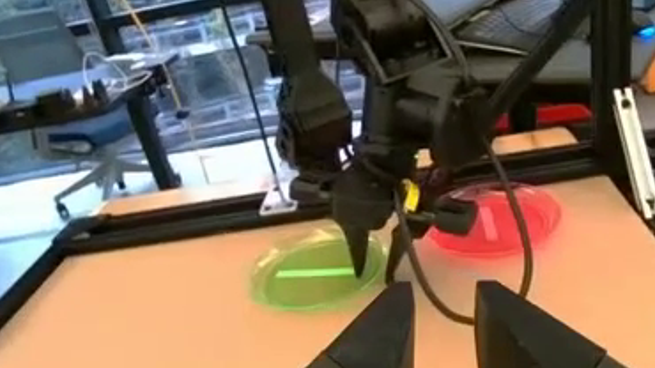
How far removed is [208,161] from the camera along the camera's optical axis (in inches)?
123.48

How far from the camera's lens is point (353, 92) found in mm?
668

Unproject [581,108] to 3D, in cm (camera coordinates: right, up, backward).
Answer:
(40.3, 11.9, -87.3)

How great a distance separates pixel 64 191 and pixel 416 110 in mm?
3241

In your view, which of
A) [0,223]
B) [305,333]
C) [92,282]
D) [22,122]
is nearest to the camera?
[305,333]

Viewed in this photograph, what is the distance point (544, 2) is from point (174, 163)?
7.702 feet

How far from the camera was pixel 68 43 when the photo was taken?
10.907ft

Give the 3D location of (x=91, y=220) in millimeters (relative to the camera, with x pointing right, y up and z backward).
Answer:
(-343, -54, -878)

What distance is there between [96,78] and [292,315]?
1.933m

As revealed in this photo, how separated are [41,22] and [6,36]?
0.200 meters

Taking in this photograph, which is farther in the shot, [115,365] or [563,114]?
[563,114]

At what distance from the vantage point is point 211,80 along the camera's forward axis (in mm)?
3553

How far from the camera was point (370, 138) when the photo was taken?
0.504 m

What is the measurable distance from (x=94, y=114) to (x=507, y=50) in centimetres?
157.4

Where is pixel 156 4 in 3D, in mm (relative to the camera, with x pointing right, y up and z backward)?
(-978, 1043, -3481)

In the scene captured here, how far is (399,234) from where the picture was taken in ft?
1.777

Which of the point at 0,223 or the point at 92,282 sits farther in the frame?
the point at 0,223

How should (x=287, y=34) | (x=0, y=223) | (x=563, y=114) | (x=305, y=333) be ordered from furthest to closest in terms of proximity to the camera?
(x=0, y=223) > (x=563, y=114) > (x=287, y=34) > (x=305, y=333)

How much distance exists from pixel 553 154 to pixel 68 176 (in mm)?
3455

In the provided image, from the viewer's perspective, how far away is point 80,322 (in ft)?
2.139

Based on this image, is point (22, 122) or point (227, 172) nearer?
point (22, 122)

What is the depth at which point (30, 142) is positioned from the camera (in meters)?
3.562

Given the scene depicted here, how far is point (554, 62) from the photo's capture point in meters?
0.897
